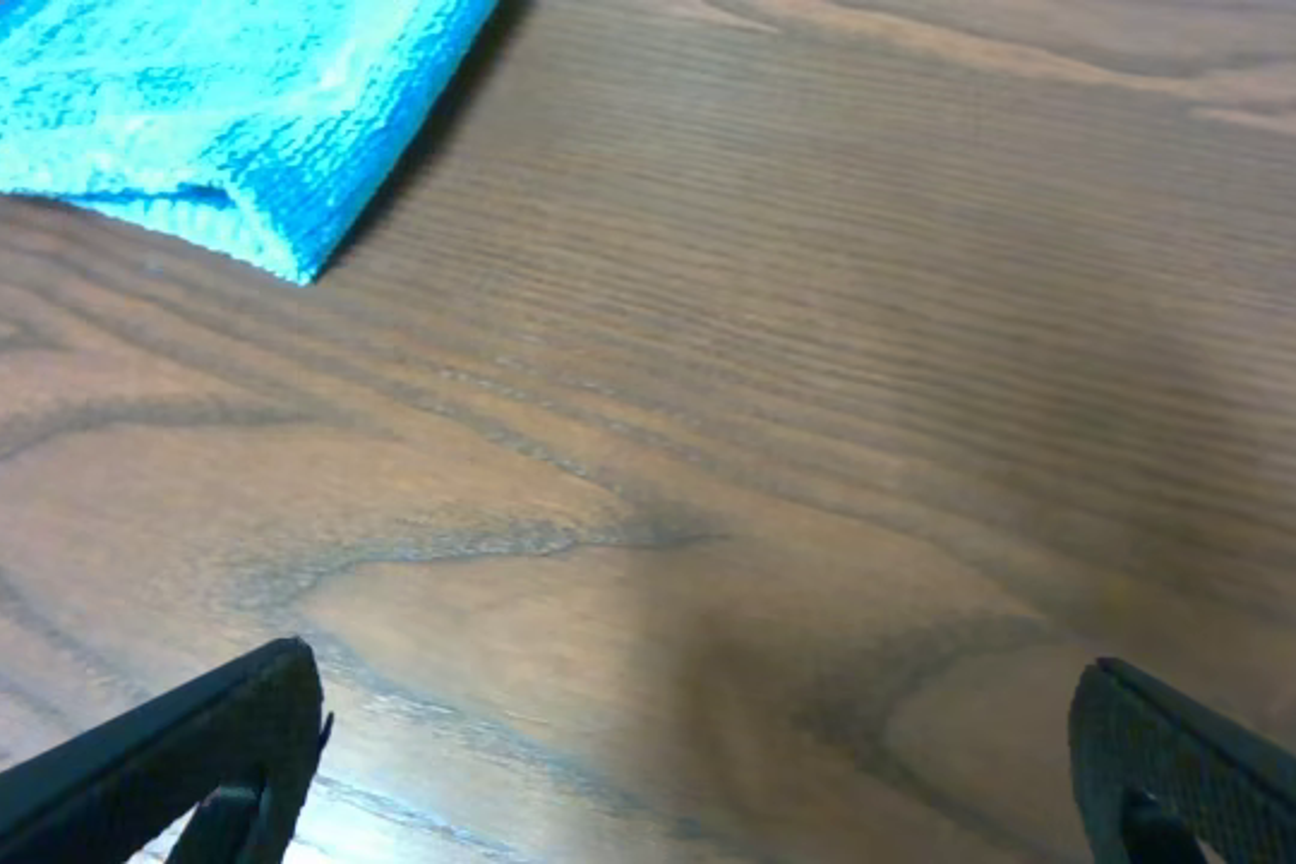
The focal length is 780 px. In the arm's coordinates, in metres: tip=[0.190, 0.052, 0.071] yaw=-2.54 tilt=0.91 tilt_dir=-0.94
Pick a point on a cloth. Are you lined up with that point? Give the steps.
Cloth: at (212, 118)
Spot straight below the gripper: (705, 765)
Gap right in the picture ≈ -0.140 m
Gap up in the picture ≈ 0.164 m
Picture right, in the arm's axes = (cos(yaw), sin(yaw)) = (cos(-2.54), sin(-2.54)) = (-0.824, -0.566)
Picture up, in the arm's axes = (-sin(yaw), cos(yaw)) = (0.566, -0.824)
Move = gap right × picture right + gap up × picture up = -0.140 × (-0.824, -0.566) + 0.164 × (0.566, -0.824) = (0.208, -0.056) m
New position = tip + move = (0.190, 0.052) + (0.208, -0.056) = (0.398, -0.004) m
Length of the move = √(0.208² + (-0.056)²) = 0.215 m
Lined up (within 0.02 m)? 0.215 ≥ 0.02, so no
